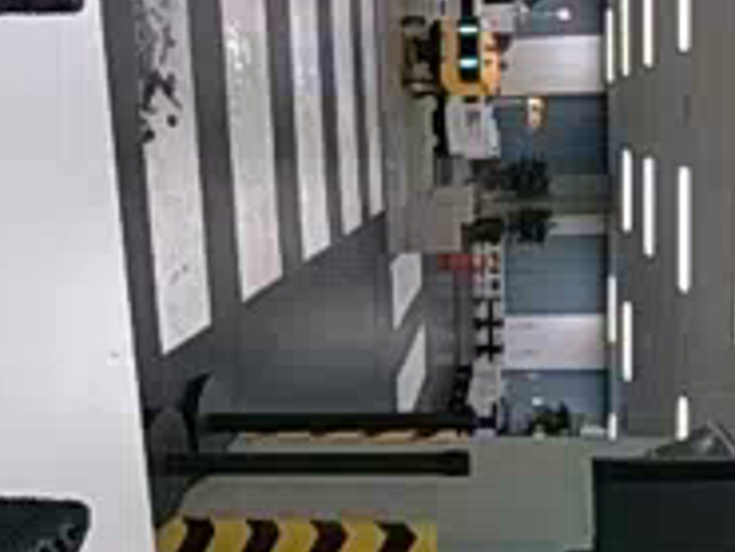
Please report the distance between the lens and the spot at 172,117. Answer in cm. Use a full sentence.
The camera sees the spot at 172,117 at a depth of 261.6 cm.
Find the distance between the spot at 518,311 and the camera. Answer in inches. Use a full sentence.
Measured from the camera, the spot at 518,311 is 423.3 in away.
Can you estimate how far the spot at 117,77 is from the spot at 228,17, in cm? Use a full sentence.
A straight line from the spot at 228,17 to the spot at 117,77 would be 97.9 cm long.
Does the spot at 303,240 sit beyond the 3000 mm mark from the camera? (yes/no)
Yes.
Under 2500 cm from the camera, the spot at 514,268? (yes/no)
Yes.
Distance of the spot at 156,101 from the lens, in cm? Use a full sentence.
Looking through the camera, the spot at 156,101 is about 250.9 cm away.
